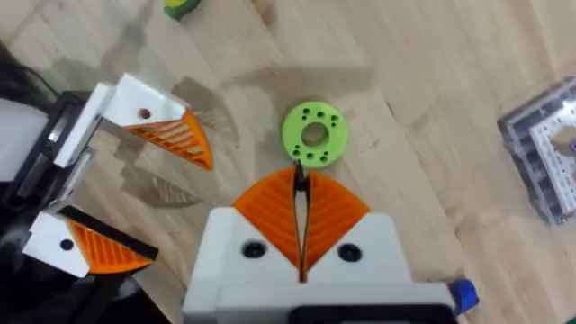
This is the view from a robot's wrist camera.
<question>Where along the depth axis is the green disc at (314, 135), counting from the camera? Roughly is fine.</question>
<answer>0.45 m.</answer>
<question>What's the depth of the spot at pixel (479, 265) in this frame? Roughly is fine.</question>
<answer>0.53 m.</answer>
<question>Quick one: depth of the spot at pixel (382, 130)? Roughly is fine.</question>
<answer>0.47 m.</answer>
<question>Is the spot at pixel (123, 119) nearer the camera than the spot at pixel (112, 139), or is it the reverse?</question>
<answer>The spot at pixel (123, 119).</answer>
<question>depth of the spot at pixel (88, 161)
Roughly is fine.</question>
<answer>0.30 m.</answer>
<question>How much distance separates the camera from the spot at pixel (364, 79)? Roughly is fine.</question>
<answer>0.45 m.</answer>
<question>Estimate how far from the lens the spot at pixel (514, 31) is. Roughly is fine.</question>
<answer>0.45 m.</answer>
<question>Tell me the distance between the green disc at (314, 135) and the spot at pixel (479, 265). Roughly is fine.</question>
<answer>0.35 m.</answer>
